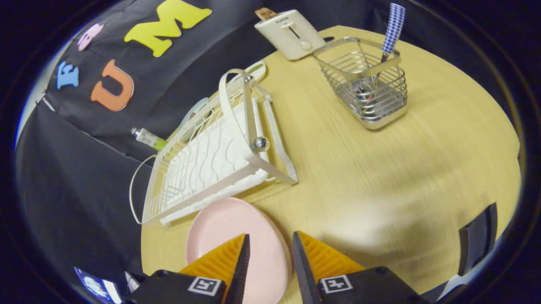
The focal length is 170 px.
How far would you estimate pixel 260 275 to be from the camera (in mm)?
152

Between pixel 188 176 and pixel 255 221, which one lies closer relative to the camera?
pixel 255 221

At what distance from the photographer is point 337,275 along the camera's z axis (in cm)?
6.6

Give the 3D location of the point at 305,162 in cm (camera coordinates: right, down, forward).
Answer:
(4.6, 1.5, 22.2)

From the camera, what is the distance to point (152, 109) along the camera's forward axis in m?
0.702

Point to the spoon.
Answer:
(389, 39)

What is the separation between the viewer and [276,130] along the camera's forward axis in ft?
0.859

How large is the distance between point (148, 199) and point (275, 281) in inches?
15.29

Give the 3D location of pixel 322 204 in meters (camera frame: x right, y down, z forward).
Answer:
(0.057, 0.065, 0.173)

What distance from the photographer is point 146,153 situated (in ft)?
2.956

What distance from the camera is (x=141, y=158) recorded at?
3.012 ft

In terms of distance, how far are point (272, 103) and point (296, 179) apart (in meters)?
0.229

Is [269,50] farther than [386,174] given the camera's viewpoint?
Yes

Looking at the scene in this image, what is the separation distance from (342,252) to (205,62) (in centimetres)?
80.9

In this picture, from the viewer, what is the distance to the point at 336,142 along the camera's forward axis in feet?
0.696

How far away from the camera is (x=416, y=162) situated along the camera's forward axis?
133 mm

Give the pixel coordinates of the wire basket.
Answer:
(367, 81)

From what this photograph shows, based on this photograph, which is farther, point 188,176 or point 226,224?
point 188,176

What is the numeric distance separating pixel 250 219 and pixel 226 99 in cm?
17.0

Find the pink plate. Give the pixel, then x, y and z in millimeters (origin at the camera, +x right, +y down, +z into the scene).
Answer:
(264, 259), at (-7, 144, 163)
